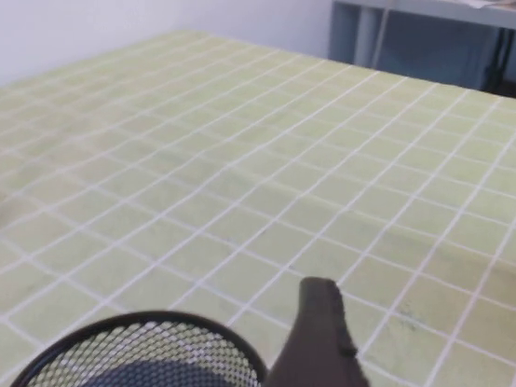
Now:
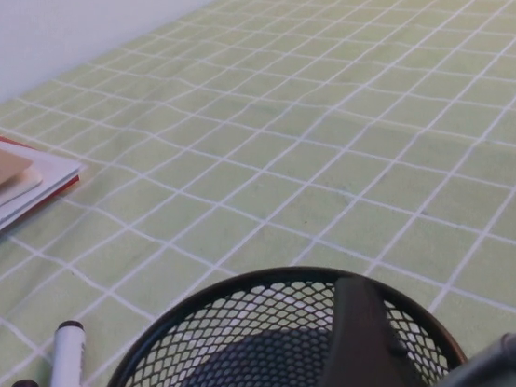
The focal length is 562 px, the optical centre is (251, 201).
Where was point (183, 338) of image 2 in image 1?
[68, 363]
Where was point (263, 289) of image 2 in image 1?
[138, 327]
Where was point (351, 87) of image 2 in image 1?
[249, 147]
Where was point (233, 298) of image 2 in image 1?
[113, 333]
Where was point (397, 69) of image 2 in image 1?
[290, 136]
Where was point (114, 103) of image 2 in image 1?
[26, 132]
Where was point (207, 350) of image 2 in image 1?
[86, 374]
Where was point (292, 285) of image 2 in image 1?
[162, 325]
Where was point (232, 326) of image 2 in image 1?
[109, 356]
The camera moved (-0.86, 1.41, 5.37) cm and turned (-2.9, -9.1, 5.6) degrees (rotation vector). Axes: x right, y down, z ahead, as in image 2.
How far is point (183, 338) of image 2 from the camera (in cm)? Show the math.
In image 1: (68, 363)
Lens distortion: small
Corrected for the turn = (68, 363) rotated by (2.9, 9.1, -5.6) degrees = (179, 339)
Parallax in x = 179 - 183 = -4 px, too small to triangulate
Estimated depth ~ 17.4 cm
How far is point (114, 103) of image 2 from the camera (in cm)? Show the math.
In image 1: (26, 132)
Lens distortion: small
Corrected for the turn = (26, 132) rotated by (2.9, 9.1, -5.6) degrees = (116, 124)
Parallax in y = 124 - 103 = 21 px
Pixels from centre = 124 - 201 = -77 px
Depth = (focal length * move down - pixels from centre * move ahead) / parallax = (562 * 1.41 - (-77) * 5.37) / 21 = (792.42 - (-413.49)) / 21 = 1205.91 / 21 = 57.4 cm
